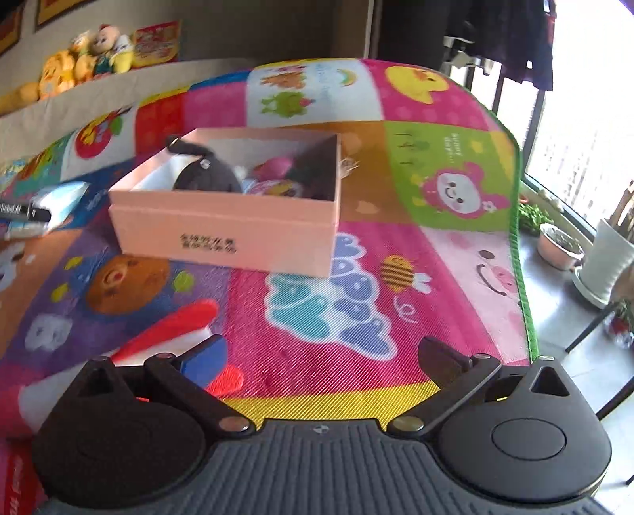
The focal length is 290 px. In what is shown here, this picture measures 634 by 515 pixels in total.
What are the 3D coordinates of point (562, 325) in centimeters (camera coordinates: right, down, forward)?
(110.6, 26.9, 100.4)

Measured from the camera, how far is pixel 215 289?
0.218 metres

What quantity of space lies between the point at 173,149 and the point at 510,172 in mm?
472

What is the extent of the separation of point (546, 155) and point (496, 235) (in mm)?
2302

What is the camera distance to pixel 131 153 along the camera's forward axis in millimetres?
390

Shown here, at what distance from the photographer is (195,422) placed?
0.054m

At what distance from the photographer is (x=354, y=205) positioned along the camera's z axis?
1.147 ft

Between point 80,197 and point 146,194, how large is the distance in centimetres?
24.3

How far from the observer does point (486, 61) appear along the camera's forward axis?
61.20 inches

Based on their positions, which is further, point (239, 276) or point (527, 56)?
point (527, 56)

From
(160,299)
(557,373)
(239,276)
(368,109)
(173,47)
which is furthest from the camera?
(173,47)

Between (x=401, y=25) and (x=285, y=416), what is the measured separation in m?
1.031

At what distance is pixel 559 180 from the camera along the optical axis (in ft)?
5.434

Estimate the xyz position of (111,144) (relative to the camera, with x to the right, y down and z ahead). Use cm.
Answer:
(-36.2, -21.2, 38.3)

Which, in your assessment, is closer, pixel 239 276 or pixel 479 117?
pixel 239 276

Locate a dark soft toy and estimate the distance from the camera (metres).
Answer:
(206, 174), 0.223 metres

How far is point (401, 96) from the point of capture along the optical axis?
396 millimetres

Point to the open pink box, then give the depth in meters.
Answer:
(226,234), 0.217 meters

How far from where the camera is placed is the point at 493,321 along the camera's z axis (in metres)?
0.221
